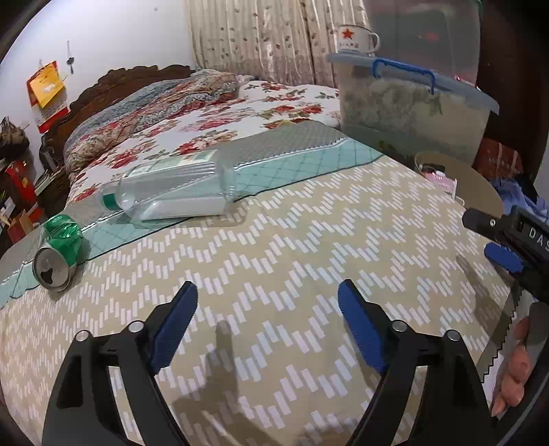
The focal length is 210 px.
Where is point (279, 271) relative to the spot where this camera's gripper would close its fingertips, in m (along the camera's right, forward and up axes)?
(0.009, 0.033, 0.003)

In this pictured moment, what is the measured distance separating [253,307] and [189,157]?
0.154 meters

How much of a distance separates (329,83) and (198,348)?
1406 millimetres

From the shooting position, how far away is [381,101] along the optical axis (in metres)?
0.391

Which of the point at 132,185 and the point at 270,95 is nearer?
the point at 132,185

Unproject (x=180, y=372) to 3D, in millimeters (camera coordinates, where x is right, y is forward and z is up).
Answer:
(-59, 107, -94)

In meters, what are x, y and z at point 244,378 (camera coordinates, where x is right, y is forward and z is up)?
(-0.015, 0.105, -0.091)

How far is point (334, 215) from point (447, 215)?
0.503 ft

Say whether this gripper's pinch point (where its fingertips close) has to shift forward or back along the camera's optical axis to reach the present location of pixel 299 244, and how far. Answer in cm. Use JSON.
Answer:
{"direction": "forward", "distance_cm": 5.1}

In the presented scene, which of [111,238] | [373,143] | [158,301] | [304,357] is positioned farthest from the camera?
[373,143]

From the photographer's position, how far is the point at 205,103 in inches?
45.58

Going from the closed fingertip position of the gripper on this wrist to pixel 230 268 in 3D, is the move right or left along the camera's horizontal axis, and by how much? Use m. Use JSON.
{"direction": "left", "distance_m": 0.032}

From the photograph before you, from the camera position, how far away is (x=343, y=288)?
0.105m

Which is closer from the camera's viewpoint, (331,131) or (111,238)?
(111,238)

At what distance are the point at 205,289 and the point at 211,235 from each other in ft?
0.198

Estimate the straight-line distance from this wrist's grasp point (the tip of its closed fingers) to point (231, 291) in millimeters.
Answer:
37

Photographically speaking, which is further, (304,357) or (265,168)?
(265,168)

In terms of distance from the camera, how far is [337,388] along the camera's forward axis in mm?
95

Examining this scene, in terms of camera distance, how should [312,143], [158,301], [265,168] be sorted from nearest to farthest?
[158,301] < [265,168] < [312,143]

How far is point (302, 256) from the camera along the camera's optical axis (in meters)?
0.172

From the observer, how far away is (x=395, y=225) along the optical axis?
0.188m

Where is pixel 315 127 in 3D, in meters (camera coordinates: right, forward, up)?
(0.104, 0.421, 0.230)

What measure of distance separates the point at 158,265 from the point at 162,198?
75 millimetres

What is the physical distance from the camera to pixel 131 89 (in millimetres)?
1370

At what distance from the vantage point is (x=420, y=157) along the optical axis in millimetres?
326

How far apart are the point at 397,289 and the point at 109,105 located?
2341mm

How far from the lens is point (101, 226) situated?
0.235 meters
